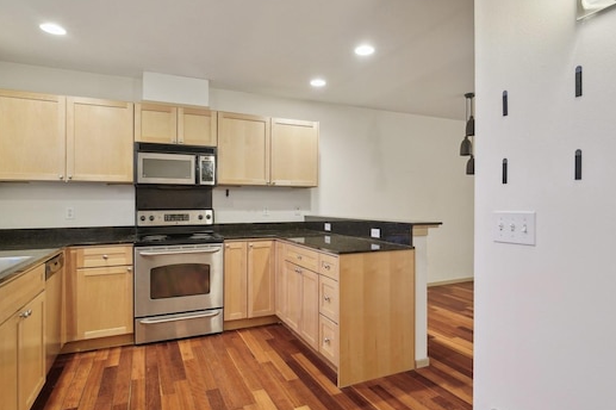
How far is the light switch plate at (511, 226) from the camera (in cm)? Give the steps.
Opposite edges: (492, 228), (535, 228)
Physical size ≈ 15.9 cm
Apparent size = 535 − 492 = 43 px
Focal length ≈ 340 px
Distance from the camera = focal length × physical size / apparent size = 340 × 15.9 / 43 = 125.7 cm
